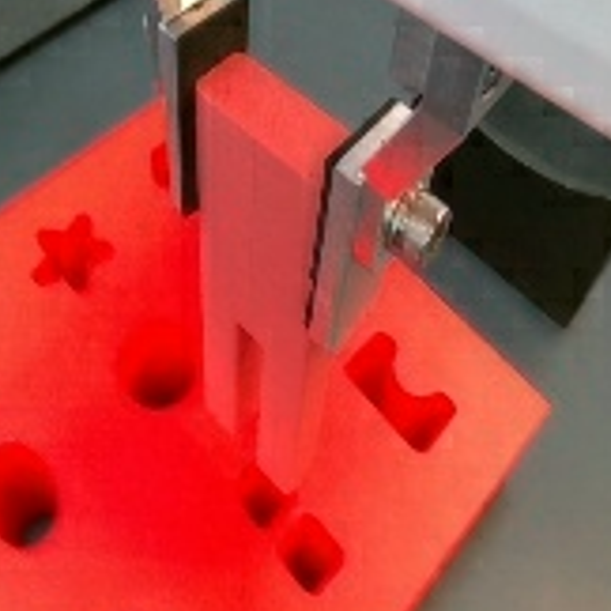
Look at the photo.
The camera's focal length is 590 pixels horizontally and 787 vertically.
From the lens, the spot at [220, 205] is about 5.5 inches away.
The distance between the lens and the spot at [228, 122] is 5.0 inches.
From the lens, the spot at [511, 296] is about 13.8 inches away.
Going straight from the spot at [160, 198] to the spot at [511, 296] covers 7.9 inches.
